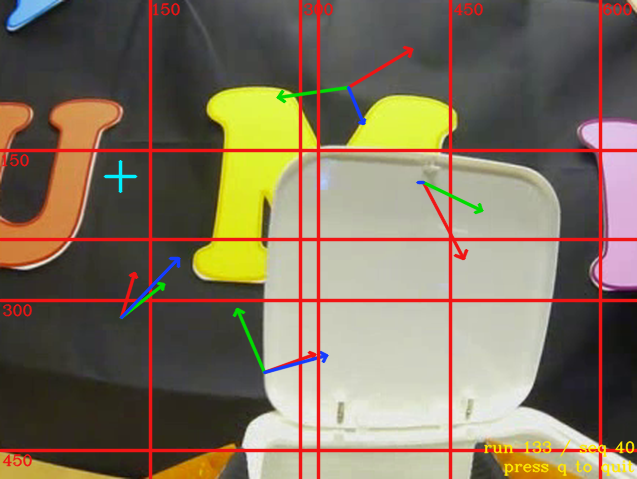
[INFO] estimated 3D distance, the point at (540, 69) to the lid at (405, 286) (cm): 54.5
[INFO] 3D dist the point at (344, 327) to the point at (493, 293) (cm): 9.2
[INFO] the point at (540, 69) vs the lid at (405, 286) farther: point at (540, 69)
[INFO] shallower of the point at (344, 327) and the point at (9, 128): point at (344, 327)
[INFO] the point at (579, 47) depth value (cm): 59.8
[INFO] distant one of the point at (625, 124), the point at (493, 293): point at (625, 124)
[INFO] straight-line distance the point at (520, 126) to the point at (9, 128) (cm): 74.6
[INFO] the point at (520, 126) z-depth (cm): 58.7
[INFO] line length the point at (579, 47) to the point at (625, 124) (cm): 16.6
